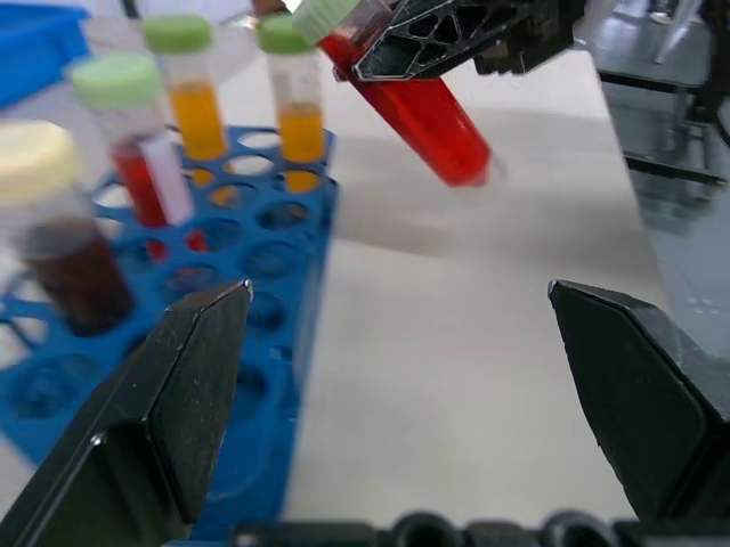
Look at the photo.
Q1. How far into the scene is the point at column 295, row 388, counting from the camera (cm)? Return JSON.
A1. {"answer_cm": 18.5}

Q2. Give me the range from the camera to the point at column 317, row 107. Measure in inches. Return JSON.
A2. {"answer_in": 10.2}

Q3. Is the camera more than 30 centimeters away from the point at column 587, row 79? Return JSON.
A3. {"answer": true}

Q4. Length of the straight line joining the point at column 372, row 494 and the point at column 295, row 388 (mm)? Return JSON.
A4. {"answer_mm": 50}

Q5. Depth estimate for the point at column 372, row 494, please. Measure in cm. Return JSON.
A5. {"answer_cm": 16.8}

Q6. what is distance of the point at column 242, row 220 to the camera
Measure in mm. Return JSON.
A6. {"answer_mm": 226}

